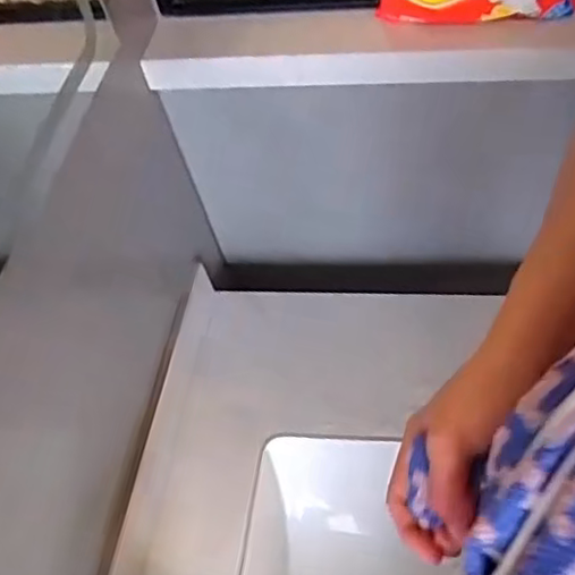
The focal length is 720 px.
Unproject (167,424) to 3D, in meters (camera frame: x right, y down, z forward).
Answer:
(-0.122, 0.141, 0.781)

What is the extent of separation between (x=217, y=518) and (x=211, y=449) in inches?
2.66

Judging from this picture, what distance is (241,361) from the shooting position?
32.74 inches

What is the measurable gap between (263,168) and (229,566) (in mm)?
410

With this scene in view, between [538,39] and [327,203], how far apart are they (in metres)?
0.310

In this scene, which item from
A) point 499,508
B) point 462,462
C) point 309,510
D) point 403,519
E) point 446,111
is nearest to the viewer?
point 499,508

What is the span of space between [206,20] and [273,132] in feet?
0.429

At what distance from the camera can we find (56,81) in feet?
2.416

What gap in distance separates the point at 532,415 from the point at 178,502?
49.8 cm

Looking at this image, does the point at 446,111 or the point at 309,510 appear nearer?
the point at 446,111

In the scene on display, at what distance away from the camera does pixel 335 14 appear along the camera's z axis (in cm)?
67.7

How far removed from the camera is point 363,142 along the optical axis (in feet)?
2.444

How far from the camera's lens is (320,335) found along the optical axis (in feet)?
2.772

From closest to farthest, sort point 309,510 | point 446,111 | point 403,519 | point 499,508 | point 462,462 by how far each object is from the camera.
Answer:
point 499,508 < point 462,462 < point 403,519 < point 446,111 < point 309,510

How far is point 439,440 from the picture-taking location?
413 mm

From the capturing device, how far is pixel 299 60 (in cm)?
66.9

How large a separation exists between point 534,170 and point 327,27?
0.269m

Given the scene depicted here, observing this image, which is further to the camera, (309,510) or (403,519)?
(309,510)

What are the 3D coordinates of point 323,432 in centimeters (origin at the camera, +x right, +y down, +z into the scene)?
(4.1, 15.1, 77.5)

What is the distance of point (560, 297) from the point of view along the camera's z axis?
0.388 m

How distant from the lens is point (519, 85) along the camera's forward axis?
63.9 cm

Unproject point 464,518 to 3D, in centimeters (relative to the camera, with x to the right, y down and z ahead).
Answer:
(9.8, 12.6, 39.9)
